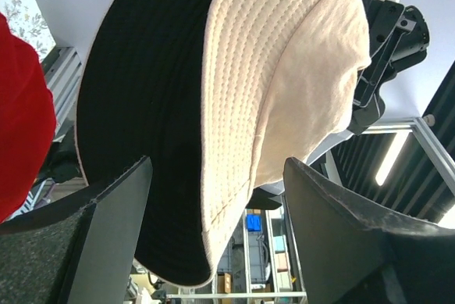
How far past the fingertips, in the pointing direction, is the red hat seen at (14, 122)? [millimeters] 42
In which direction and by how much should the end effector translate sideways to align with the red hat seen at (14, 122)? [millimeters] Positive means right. -131
